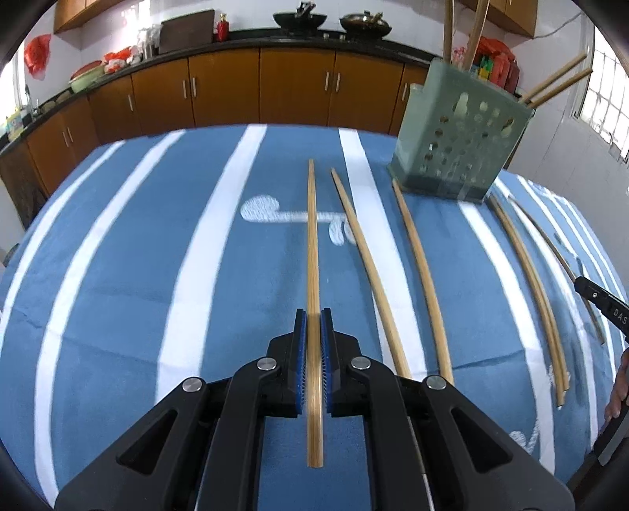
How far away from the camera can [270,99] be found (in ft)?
3.50

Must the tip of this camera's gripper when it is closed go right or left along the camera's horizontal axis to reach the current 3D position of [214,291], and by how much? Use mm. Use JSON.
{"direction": "left", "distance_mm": 63}

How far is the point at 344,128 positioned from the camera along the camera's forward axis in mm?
1240

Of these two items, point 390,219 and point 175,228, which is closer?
point 175,228

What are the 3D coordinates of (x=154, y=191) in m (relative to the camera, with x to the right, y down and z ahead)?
(-0.164, -0.065, 0.205)

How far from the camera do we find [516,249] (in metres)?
0.20

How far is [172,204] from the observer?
0.637 feet

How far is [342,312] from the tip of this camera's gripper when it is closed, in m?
0.02

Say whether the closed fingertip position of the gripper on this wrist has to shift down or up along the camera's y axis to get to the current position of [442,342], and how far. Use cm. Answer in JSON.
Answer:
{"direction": "down", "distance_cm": 2.0}

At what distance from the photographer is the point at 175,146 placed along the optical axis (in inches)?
10.46

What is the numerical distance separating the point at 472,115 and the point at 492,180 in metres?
0.10

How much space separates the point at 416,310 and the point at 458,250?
3.29 inches

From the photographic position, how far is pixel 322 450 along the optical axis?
8.4 centimetres

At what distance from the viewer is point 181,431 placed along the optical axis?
42mm

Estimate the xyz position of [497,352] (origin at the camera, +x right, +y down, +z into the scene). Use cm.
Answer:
(13.4, 7.1, 12.9)

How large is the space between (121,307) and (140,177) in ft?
0.56

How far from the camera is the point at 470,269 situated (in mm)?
177

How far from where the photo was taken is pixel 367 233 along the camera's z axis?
19.1 centimetres

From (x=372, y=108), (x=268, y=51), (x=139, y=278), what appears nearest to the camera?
(x=139, y=278)

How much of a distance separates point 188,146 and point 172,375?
27.7 centimetres

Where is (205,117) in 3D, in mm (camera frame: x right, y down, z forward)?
(-599, -757, 1085)

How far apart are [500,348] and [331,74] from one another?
130.4 centimetres

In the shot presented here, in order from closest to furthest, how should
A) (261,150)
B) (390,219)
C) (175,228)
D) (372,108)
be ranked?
1. (175,228)
2. (390,219)
3. (261,150)
4. (372,108)

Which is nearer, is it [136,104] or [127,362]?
[127,362]

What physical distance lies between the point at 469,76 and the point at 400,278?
181 mm

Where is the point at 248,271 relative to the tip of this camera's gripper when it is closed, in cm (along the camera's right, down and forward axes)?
(-4.3, -2.4, 2.7)

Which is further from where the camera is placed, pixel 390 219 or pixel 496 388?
pixel 390 219
